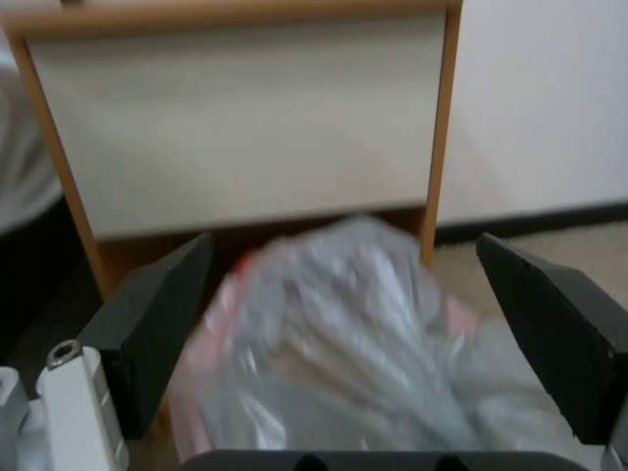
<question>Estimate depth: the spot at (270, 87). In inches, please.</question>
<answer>11</answer>
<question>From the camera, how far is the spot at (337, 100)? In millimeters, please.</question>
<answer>288</answer>
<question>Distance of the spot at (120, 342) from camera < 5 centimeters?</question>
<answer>nope</answer>
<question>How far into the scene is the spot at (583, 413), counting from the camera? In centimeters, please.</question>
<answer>8</answer>
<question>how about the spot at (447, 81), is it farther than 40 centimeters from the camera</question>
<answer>nope</answer>
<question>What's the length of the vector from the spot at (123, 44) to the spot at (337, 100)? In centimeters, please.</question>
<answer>18</answer>
